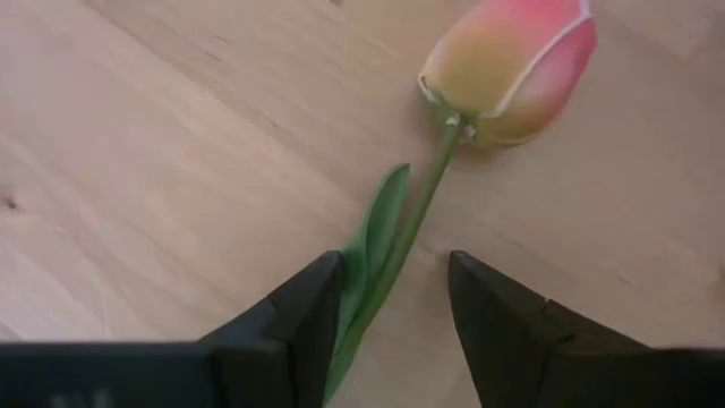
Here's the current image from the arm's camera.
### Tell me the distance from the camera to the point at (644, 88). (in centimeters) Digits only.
10.6

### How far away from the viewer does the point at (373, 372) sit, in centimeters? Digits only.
10.4

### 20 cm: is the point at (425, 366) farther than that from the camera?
no

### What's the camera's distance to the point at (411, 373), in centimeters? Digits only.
10.4

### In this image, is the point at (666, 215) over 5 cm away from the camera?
yes

